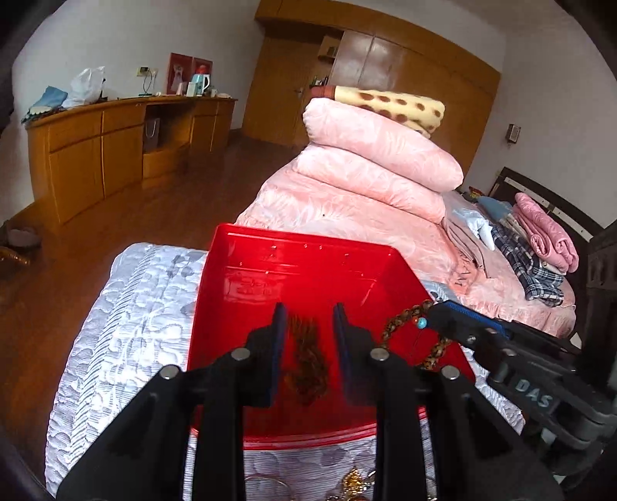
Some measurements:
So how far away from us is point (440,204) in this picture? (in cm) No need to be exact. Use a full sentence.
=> The depth of point (440,204) is 85cm.
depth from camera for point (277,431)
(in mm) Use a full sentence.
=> The estimated depth of point (277,431) from the camera is 154mm.
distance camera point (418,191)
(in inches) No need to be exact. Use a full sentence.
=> Measured from the camera, point (418,191) is 33in away.
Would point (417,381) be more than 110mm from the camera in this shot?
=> No.
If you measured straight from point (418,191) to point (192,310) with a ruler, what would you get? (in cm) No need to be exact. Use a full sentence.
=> Between point (418,191) and point (192,310), the distance is 86cm.
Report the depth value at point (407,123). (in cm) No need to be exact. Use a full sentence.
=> Point (407,123) lies at roughly 76cm from the camera.
